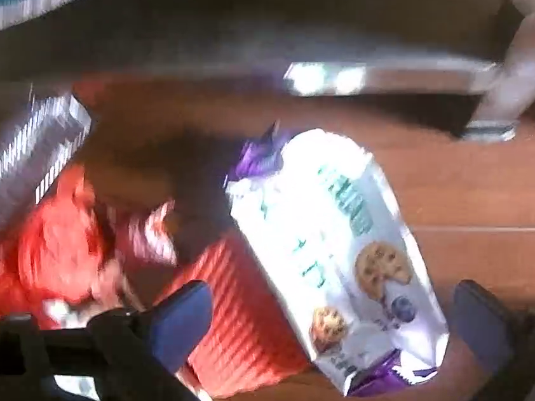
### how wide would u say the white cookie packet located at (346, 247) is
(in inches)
3.4 in

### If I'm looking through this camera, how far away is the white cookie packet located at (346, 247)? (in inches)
11.2 in

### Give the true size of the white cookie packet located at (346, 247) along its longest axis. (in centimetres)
16.1 cm

